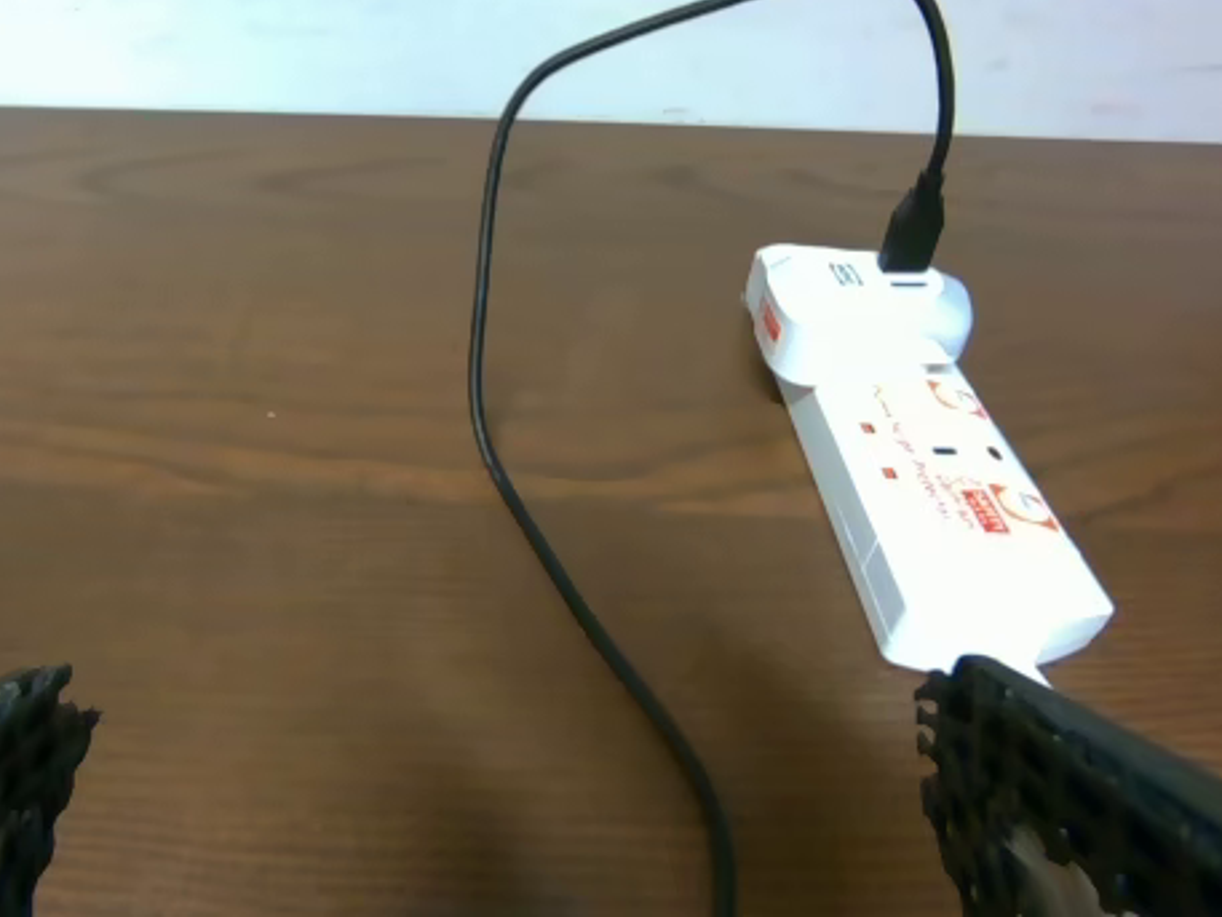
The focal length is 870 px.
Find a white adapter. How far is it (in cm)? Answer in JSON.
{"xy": [977, 584], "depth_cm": 23.5}
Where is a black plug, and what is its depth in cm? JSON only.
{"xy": [915, 220], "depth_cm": 29.9}
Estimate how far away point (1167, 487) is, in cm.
30.4
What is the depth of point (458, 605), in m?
0.265
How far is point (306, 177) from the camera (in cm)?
49.4
